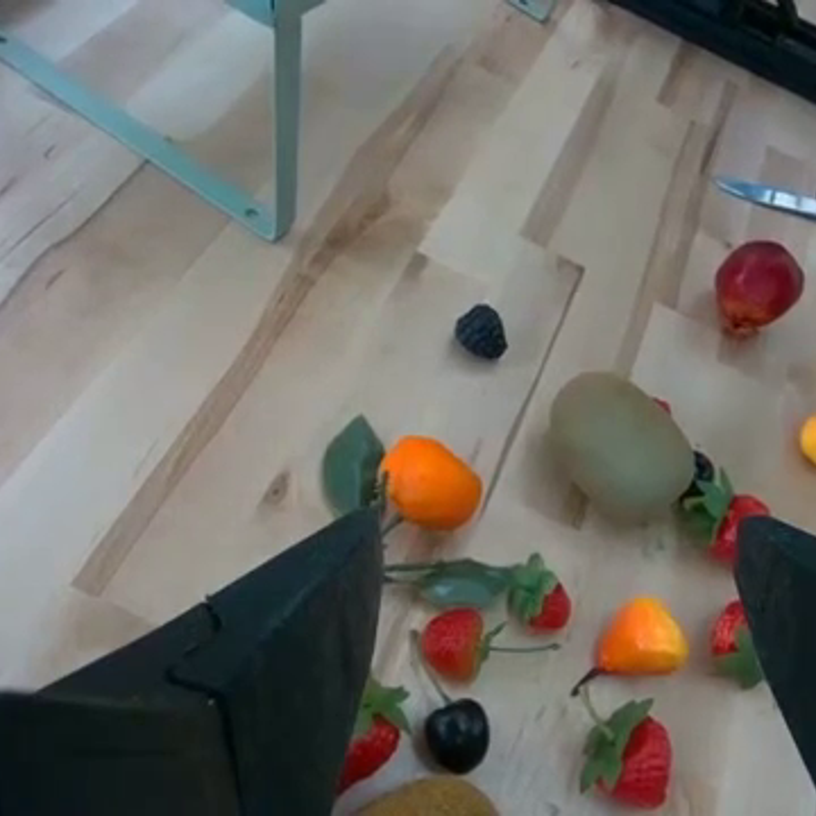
Which gripper side, right or left, should face the kiwi at (622, 445) for a sideways push, as the camera sees it?
Right
If the leaf at (352, 465) were moved farther out on its current side of the gripper, which way would it go in the image, right or left?
Left
Which word wrongly describes where the leaf at (352, 465) is relative to the kiwi at (622, 445), left or right?
Right
